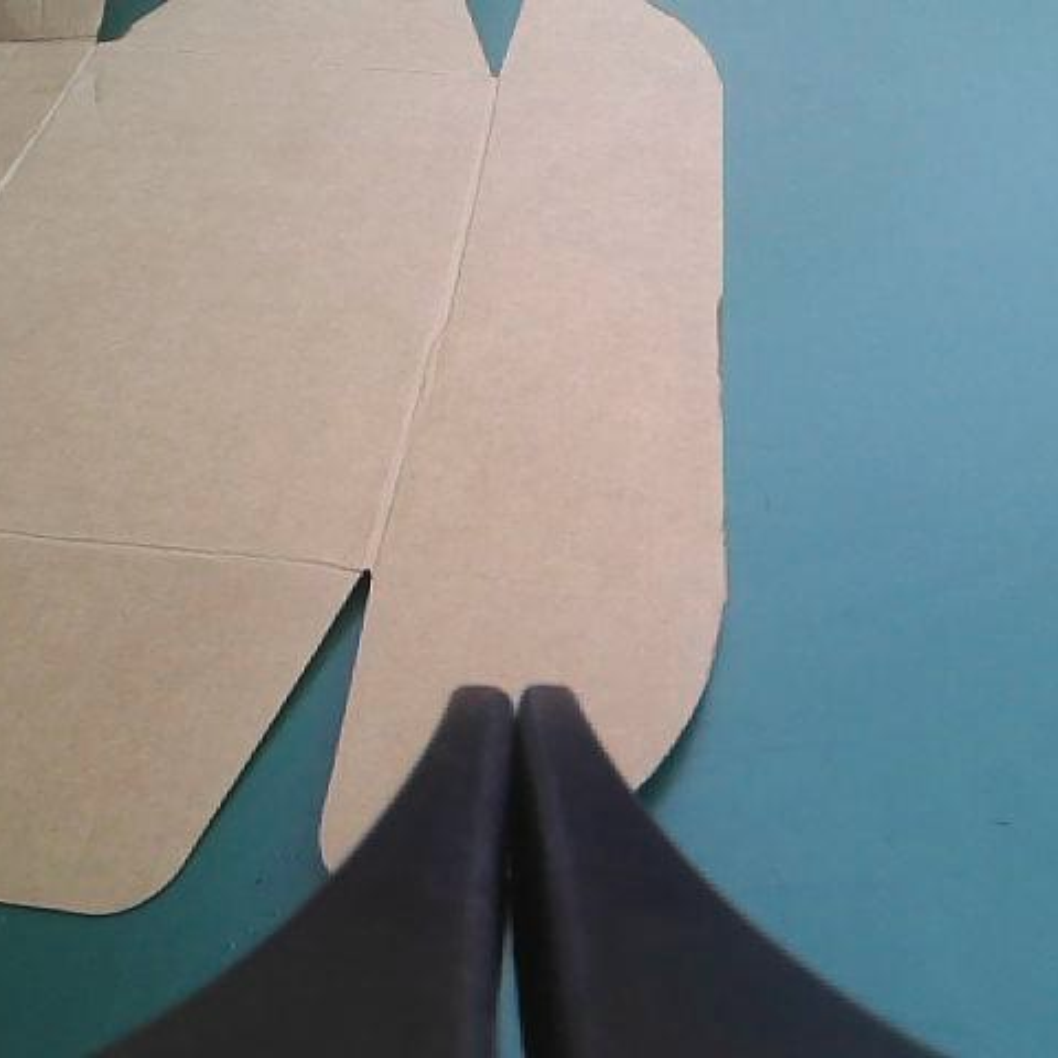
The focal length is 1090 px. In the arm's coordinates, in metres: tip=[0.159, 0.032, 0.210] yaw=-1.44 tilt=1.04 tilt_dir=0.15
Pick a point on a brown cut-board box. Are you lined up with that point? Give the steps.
Brown cut-board box: at (278, 303)
Where the gripper would land if lowered vertically: (519, 1043)
Gap right in the picture ≈ -0.084 m
Gap up in the picture ≈ 0.230 m
Picture right, in the arm's axes = (cos(yaw), sin(yaw)) = (cos(-1.44), sin(-1.44)) = (0.130, -0.991)
Picture up, in the arm's axes = (-sin(yaw), cos(yaw)) = (0.991, 0.130)
Move = gap right * picture right + gap up * picture up = -0.084 * (0.130, -0.991) + 0.230 * (0.991, 0.130) = (0.217, 0.113) m
New position = tip + move = (0.159, 0.032) + (0.217, 0.113) = (0.376, 0.145) m
Length of the move = sqrt(0.217^2 + 0.113^2) = 0.245 m
Lined up (within 0.02 m)? 0.245 >= 0.02, so no
